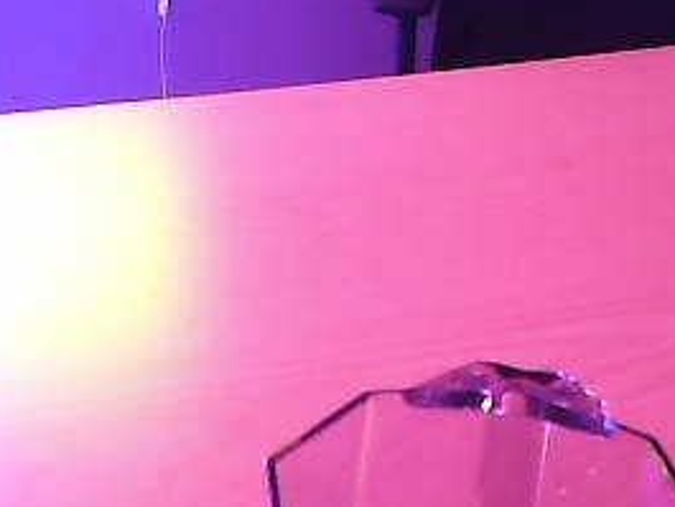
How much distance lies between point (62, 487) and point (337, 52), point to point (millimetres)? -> 1722
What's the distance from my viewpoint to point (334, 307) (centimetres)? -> 48.9
